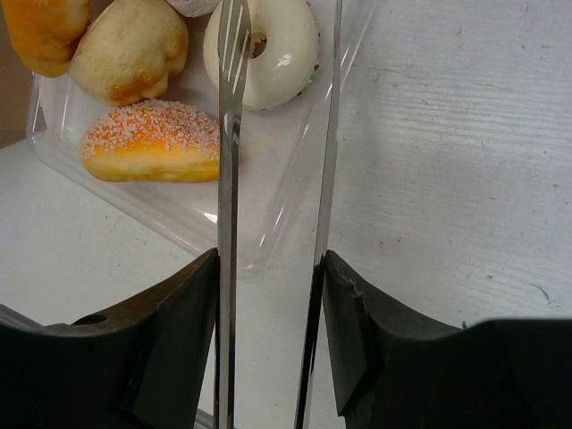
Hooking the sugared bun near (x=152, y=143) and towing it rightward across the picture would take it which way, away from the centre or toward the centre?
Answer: toward the centre
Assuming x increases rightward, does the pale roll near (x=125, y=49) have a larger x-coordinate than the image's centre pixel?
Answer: no
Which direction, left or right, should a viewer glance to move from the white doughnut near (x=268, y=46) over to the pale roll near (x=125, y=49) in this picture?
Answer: left
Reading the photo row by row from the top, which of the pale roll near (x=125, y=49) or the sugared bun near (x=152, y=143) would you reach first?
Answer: the pale roll
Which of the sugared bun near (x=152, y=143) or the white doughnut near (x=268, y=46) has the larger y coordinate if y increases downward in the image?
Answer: the sugared bun
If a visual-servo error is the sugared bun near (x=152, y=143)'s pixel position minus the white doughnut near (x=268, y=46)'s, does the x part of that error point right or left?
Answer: left
